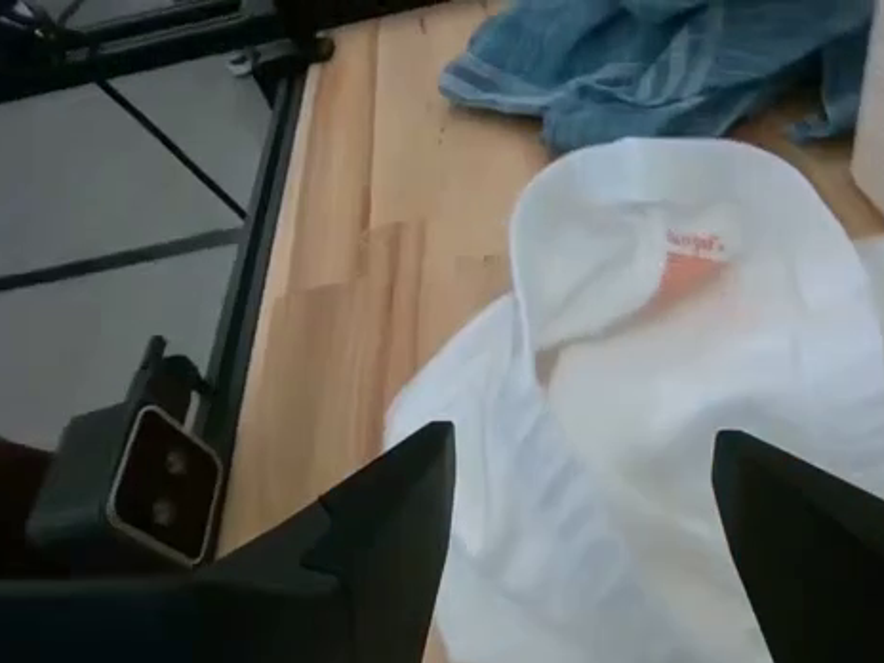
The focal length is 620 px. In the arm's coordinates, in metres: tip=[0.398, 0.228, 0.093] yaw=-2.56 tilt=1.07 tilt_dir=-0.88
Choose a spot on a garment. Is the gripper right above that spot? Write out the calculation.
Garment: pixel (683, 381)
Where the gripper would land: (614, 558)
Error right in the image ≈ 0.024 m
Error up in the image ≈ 0.049 m
Image right, in the arm's axes = (cos(yaw), sin(yaw)) = (cos(-2.56), sin(-2.56)) = (-0.836, -0.549)
Image up, in the arm's axes = (-sin(yaw), cos(yaw)) = (0.549, -0.836)
Move = error right × image right + error up × image up = 0.024 × (-0.836, -0.549) + 0.049 × (0.549, -0.836) = (0.007, -0.054) m
New position = tip + move = (0.398, 0.228) + (0.007, -0.054) = (0.405, 0.174) m
Length of the move = √(0.007² + (-0.054)²) = 0.054 m
Lined up (within 0.02 m)? 0.054 ≥ 0.02, so no
